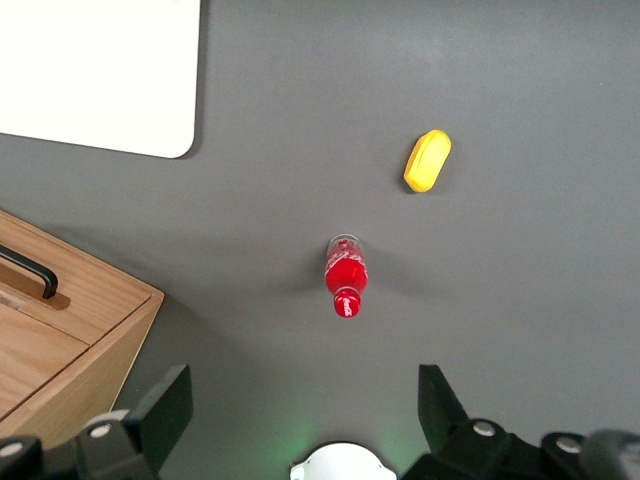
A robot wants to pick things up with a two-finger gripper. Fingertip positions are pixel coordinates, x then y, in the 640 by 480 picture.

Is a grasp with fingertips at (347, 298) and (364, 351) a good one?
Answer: No

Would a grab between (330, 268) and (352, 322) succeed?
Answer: Yes

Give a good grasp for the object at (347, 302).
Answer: [[324, 291], [367, 296]]

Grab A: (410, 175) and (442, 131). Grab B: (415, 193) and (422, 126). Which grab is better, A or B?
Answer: B

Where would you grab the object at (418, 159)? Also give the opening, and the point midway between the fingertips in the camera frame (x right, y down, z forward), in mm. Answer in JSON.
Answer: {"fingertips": [[413, 192], [435, 127]], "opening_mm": 90, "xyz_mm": [134, -107, 519]}

